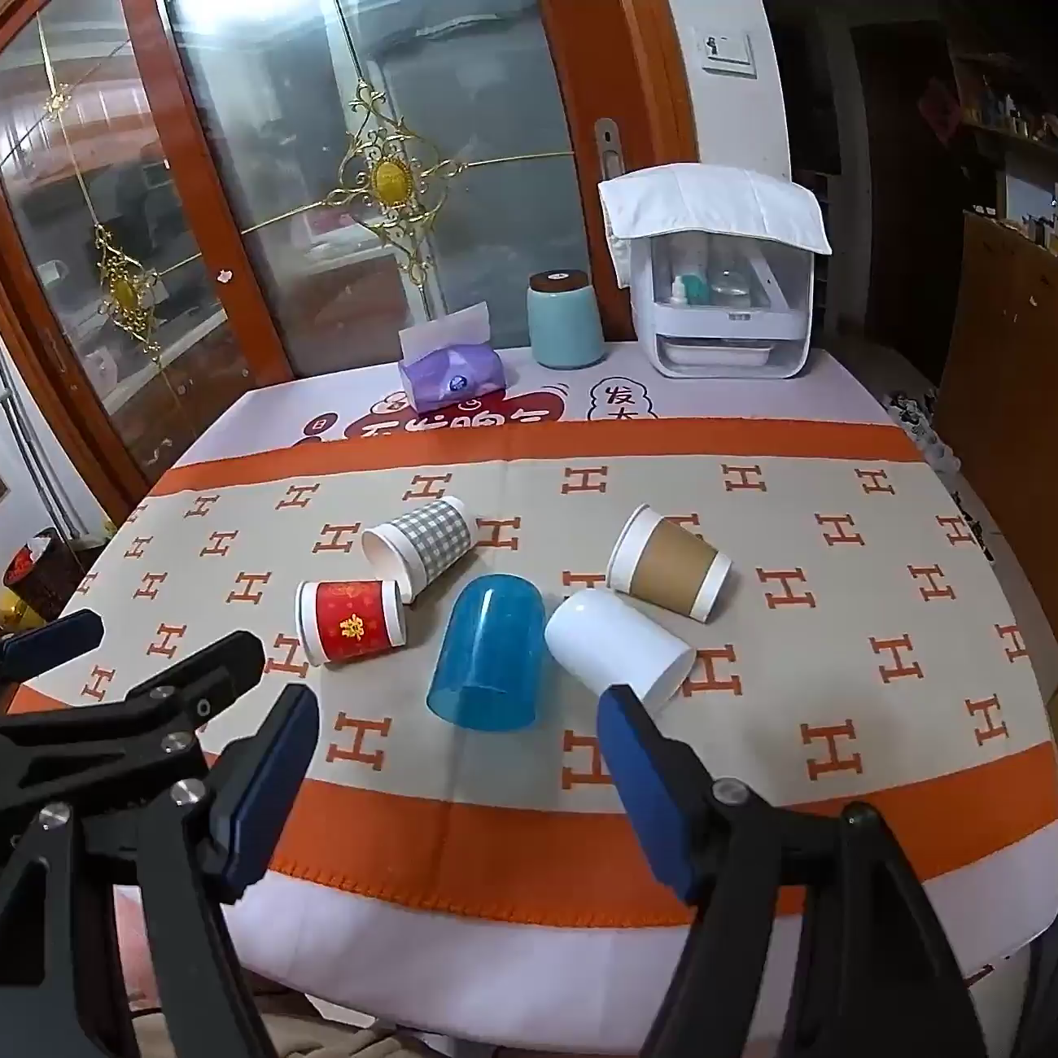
Which of the two, the red paper cup near (344,618) or the teal canister, is wider in reality?
The teal canister.
Compared with the red paper cup near (344,618), is the white cup near (598,637) further right or left in the photo?
Right.
In the image, to move the teal canister to the red paper cup near (344,618), is the direction down or up?
Down.
